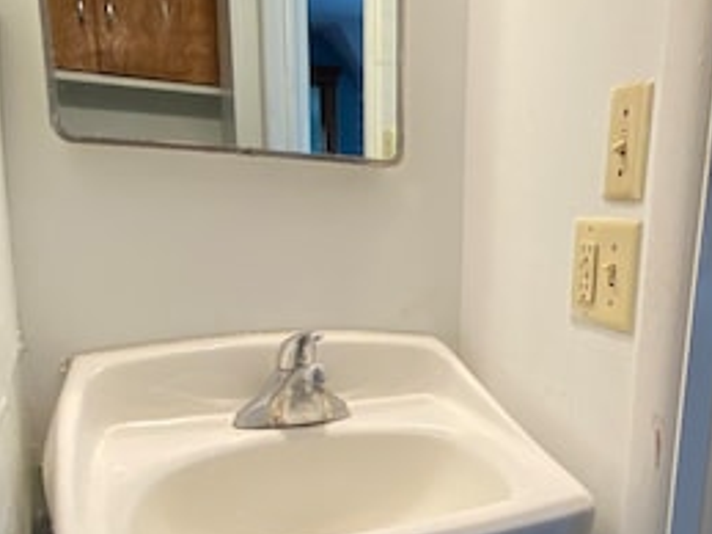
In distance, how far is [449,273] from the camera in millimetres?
1140

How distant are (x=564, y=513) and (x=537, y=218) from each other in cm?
38

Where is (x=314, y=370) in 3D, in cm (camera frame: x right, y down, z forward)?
(-5, 14, 98)

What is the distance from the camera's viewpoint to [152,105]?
1035 mm

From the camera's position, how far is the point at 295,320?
3.59ft

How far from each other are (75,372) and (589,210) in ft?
2.12

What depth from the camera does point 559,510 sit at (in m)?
0.69

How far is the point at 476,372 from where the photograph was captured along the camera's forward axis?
1.08m

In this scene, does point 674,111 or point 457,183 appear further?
point 457,183

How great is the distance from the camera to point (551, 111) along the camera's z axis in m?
0.89

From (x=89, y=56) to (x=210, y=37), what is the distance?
15 cm

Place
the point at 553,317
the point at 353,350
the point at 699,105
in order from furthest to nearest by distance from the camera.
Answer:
the point at 353,350 > the point at 553,317 > the point at 699,105

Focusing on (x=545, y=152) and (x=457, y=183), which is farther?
(x=457, y=183)

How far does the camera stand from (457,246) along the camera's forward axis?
1140mm

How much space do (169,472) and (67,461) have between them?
108 millimetres

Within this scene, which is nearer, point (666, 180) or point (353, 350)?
point (666, 180)

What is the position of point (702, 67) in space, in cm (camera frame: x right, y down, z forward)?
(30, -17, 61)

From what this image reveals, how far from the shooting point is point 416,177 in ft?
3.68

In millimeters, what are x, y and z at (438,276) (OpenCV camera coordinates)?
(138, 19, 1137)

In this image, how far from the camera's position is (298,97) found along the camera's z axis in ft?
3.60

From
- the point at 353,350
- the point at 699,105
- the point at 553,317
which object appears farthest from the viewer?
the point at 353,350

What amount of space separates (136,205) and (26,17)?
0.23 meters

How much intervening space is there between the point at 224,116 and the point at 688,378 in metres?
0.71
